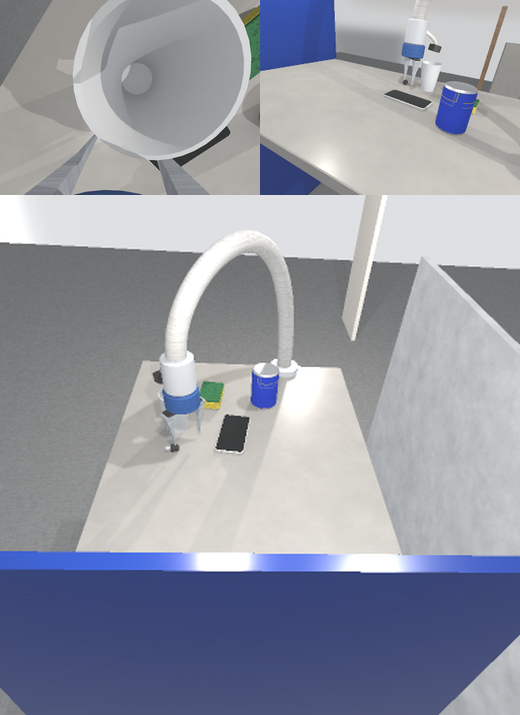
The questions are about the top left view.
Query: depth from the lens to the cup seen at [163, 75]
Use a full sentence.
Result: In camera coordinates, the cup seen at [163, 75] has a depth of 10.4 centimetres.
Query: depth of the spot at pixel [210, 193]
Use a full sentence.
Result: In camera coordinates, the spot at pixel [210, 193] has a depth of 21.0 centimetres.
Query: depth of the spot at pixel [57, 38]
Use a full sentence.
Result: In camera coordinates, the spot at pixel [57, 38] has a depth of 12.5 centimetres.
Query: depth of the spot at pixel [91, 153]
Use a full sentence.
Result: In camera coordinates, the spot at pixel [91, 153] has a depth of 17.2 centimetres.
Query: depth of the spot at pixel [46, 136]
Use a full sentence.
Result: In camera coordinates, the spot at pixel [46, 136] has a depth of 16.0 centimetres.
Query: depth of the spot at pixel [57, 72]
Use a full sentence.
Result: In camera coordinates, the spot at pixel [57, 72] has a depth of 13.5 centimetres.
